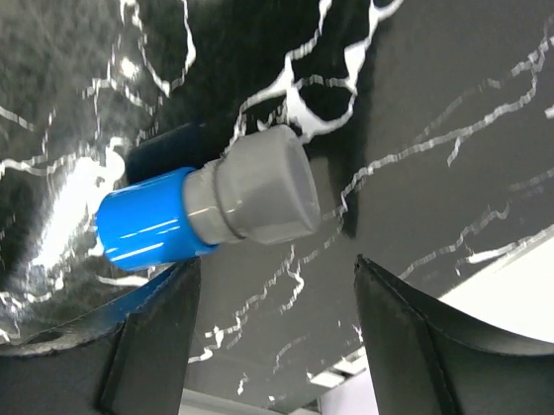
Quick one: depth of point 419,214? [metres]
about 0.147 meters

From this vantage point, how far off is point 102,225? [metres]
about 0.118 meters

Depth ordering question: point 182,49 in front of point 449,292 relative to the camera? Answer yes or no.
yes

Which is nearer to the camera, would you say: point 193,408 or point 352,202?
point 352,202

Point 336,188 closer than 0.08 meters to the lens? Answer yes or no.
no

